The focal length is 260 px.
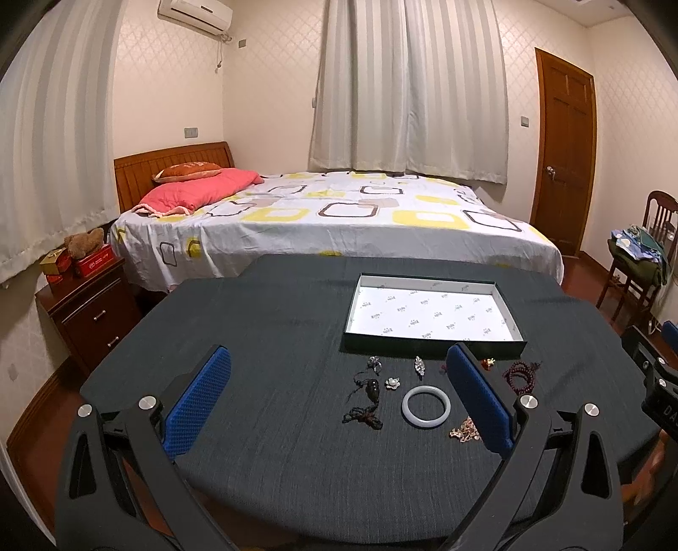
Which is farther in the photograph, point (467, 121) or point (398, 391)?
point (467, 121)

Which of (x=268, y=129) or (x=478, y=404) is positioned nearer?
(x=478, y=404)

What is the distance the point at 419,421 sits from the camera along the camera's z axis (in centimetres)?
29.0

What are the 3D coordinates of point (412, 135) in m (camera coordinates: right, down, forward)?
(0.584, -1.101, 1.823)

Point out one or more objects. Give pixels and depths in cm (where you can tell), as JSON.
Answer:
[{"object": "shallow box", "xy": [432, 343], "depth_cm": 39.1}, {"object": "bed", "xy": [331, 225], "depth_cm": 83.0}, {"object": "wooden nightstand", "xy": [89, 310]}, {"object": "pearl flower brooch", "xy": [392, 382], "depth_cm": 35.6}, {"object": "red bead string", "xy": [519, 375]}, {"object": "pale bangle", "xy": [426, 407]}]

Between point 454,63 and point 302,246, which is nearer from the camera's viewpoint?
point 302,246

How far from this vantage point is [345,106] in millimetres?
1798

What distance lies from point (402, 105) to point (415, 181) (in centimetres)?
63.7

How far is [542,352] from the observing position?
36.9cm

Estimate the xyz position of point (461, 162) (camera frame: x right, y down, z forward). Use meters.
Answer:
(0.977, -0.896, 1.798)

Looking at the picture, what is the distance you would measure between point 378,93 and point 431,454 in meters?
2.186

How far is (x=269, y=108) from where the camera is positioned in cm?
192.7

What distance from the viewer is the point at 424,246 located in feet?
2.546

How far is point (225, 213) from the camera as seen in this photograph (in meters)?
1.020

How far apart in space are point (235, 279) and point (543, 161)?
8.449 feet

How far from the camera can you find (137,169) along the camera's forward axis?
45.73 inches

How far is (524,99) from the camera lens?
146.2cm

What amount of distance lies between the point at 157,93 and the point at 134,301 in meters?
1.455
